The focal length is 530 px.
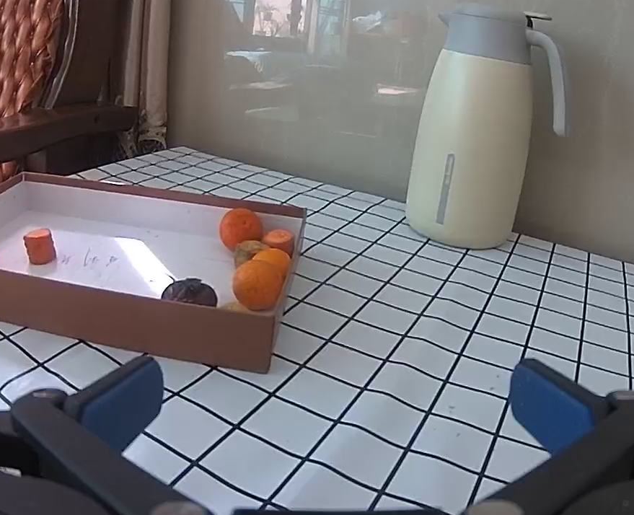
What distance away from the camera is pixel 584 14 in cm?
56.1

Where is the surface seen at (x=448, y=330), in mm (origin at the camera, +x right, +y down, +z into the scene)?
(109, 62, 439)

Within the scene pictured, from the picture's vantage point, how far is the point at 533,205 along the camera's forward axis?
670mm

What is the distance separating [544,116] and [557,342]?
33.1cm

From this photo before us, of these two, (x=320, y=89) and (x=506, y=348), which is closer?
(x=506, y=348)

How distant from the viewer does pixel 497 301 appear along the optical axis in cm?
49.1

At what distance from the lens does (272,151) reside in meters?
0.846

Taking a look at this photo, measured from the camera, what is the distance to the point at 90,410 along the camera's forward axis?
3.64 inches

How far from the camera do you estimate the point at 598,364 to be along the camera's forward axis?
1.314ft

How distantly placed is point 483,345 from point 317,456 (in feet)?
0.617

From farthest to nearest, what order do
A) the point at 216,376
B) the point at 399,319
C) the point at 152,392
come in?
the point at 399,319 → the point at 216,376 → the point at 152,392

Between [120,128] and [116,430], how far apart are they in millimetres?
820

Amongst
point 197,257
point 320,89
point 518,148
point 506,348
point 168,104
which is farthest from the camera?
point 168,104

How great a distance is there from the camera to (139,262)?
1.596 ft

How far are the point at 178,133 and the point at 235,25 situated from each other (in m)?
0.228

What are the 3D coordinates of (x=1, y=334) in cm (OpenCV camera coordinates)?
(-24.0, 6.0, 35.6)

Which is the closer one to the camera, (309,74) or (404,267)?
(404,267)

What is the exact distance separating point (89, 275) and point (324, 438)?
0.266m

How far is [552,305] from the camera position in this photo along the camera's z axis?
493mm

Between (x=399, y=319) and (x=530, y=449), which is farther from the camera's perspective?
(x=399, y=319)

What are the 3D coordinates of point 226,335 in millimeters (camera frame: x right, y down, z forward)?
(-60, 52, 353)

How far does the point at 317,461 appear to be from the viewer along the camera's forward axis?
0.957 ft

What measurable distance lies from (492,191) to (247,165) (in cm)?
40.0
